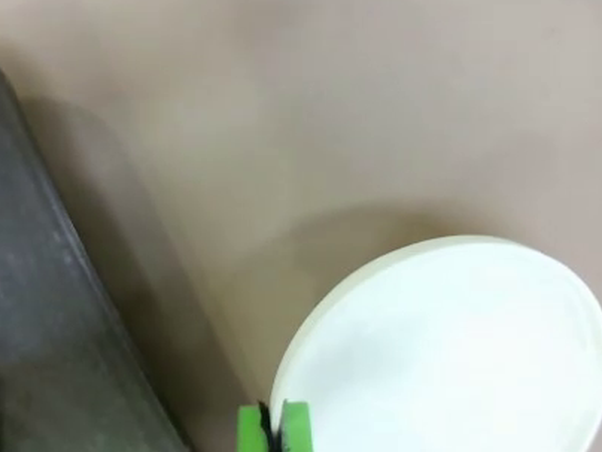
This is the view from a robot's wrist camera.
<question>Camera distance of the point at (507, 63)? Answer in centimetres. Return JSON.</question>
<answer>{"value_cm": 17.1}</answer>
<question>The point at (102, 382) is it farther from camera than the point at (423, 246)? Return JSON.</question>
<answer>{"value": true}</answer>
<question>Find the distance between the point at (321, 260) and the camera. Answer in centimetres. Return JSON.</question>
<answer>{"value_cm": 18.4}</answer>
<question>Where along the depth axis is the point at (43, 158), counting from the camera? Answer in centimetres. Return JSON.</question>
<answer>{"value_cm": 16.7}</answer>
